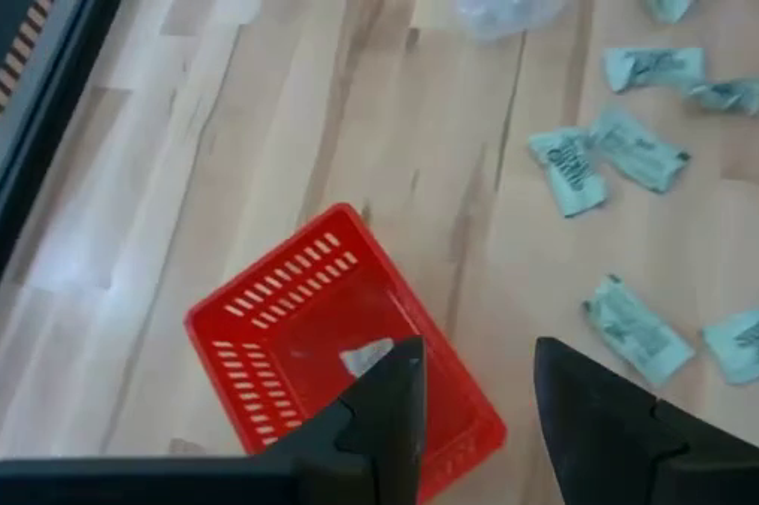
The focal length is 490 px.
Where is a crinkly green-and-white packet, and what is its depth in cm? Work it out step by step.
Position in the image: (637, 335)
Edges: (595, 294), (676, 371)
Size in the image = sqrt((676 - 595)^2 + (371 - 294)^2) = 112 px
Physical size: about 6.0 cm
Distance from the camera = focal length * physical size / size in the image = 490 * 6.0 / 112 = 26.2 cm
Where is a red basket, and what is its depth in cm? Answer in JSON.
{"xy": [321, 299], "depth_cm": 31.0}
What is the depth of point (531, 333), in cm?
28.5
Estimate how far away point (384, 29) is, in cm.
36.4
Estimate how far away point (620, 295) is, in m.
0.28
